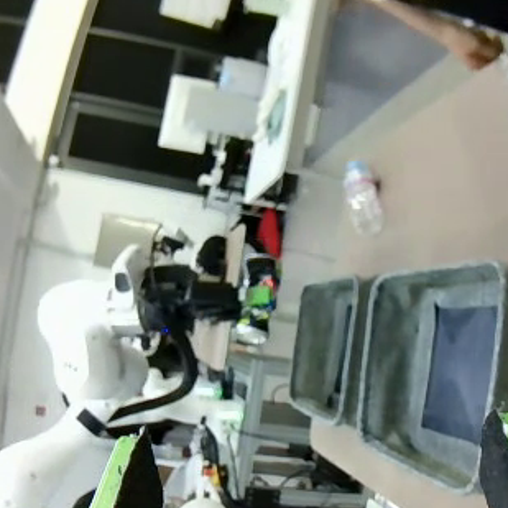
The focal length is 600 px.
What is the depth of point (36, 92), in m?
5.47
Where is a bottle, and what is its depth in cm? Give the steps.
Position in the image: (359, 184)
Opposite edges: (353, 161), (371, 236)
Apparent size = √((371 − 353)² + (236 − 161)²) = 77 px
Physical size ≈ 13.9 cm
Depth = focal length × physical size / apparent size = 600 × 13.9 / 77 = 108.3 cm
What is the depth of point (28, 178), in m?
5.18
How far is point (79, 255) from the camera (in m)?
5.43
